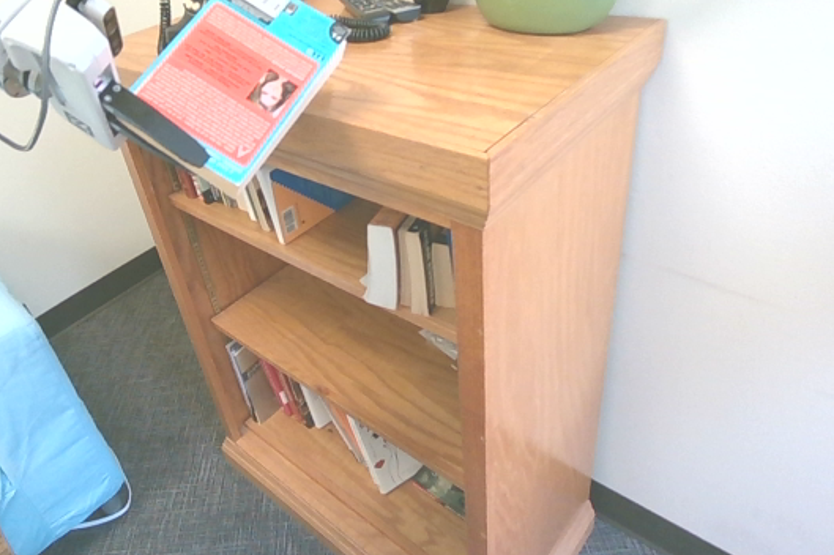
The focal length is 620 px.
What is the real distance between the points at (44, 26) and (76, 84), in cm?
5.6
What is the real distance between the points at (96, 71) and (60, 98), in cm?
8.9
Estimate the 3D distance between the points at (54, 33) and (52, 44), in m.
0.009
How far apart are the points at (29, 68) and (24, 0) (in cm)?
7.4
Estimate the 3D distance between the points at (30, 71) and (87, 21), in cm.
9.9
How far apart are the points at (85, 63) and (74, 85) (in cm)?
4.3
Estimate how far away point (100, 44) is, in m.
0.482
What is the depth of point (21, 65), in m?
0.531
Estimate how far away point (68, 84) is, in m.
0.520
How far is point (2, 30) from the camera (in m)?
0.467
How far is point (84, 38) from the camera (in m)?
0.466
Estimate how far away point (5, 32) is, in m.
0.467
